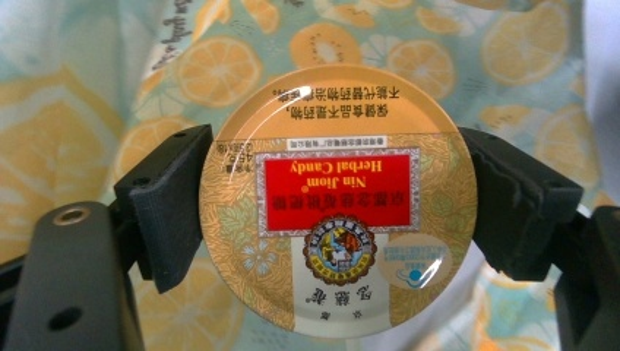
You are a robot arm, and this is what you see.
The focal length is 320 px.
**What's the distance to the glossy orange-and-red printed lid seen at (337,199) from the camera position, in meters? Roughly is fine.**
Its depth is about 0.07 meters.

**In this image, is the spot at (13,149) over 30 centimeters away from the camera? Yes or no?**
No.

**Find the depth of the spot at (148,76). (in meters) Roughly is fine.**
It's roughly 0.18 meters from the lens.

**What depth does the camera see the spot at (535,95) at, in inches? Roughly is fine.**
Roughly 8 inches.

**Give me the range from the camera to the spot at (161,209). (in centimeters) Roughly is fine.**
About 7 centimeters from the camera.

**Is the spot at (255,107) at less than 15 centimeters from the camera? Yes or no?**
Yes.

